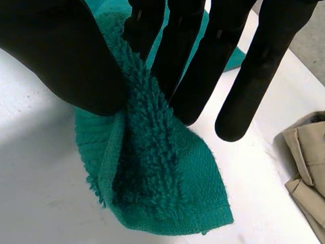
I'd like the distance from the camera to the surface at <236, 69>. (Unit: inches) 14.0 in
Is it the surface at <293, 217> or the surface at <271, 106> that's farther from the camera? The surface at <271, 106>
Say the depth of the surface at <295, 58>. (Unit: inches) 22.6 in
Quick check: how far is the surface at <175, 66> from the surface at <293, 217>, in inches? 7.8 in
